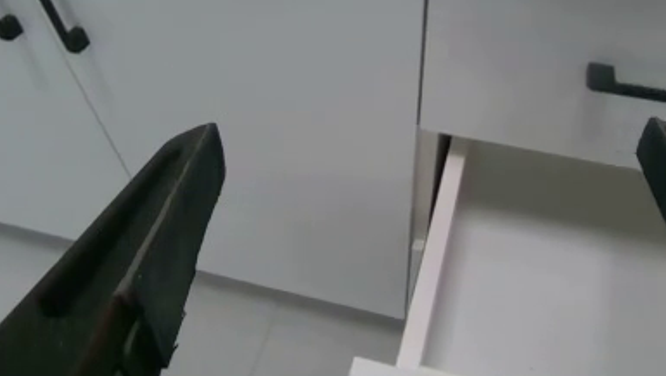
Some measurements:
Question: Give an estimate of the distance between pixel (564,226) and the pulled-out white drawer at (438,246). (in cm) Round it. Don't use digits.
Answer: Twenty-four centimetres

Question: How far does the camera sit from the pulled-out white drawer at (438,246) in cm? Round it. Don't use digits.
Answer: Forty-nine centimetres

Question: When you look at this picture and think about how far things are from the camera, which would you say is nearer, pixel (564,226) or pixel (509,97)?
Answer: Pixel (509,97)

